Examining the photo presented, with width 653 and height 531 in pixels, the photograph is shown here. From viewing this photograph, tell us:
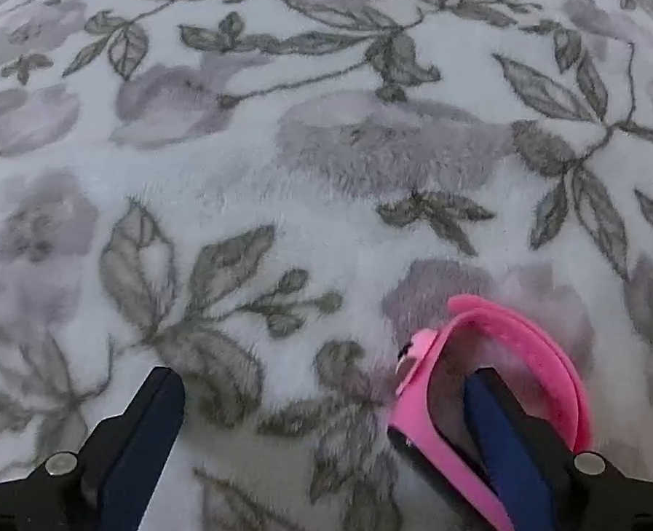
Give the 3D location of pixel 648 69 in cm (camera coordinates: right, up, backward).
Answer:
(16.5, 9.9, -16.9)

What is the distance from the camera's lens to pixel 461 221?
137 millimetres

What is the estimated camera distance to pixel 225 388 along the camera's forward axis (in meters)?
0.119

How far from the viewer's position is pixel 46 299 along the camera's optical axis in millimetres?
128

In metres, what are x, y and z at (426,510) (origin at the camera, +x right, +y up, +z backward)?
(0.027, -0.066, -0.106)

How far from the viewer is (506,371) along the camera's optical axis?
0.392ft

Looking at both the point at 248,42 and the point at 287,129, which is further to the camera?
the point at 248,42

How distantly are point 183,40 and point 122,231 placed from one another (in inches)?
3.80

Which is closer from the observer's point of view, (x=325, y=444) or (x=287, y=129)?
(x=325, y=444)

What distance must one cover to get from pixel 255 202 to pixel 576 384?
4.31 inches

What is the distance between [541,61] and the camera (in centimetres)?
16.7

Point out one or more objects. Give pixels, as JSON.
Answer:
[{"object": "pink band", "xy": [427, 422]}]

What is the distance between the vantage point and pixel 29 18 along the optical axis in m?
0.194

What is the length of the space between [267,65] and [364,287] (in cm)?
9.9

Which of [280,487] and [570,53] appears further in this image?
[570,53]

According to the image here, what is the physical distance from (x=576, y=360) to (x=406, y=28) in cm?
14.8

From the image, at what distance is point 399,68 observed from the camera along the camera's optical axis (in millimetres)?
163

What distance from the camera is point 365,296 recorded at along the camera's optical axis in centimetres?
12.9
